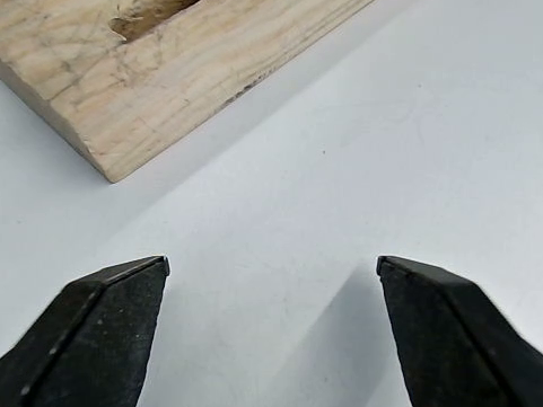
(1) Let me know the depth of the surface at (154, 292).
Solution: 3.8 inches
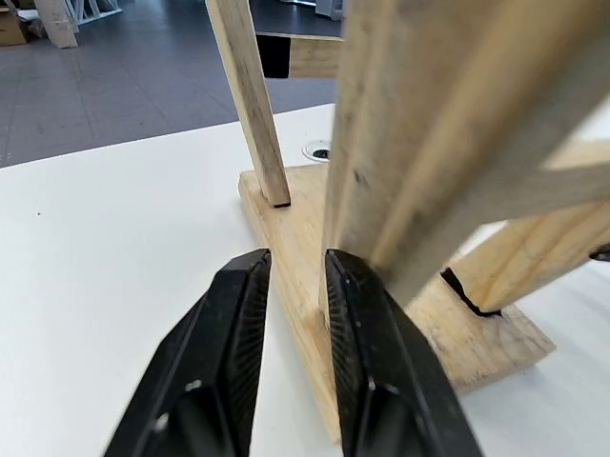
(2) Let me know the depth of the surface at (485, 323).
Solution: 7.3 inches
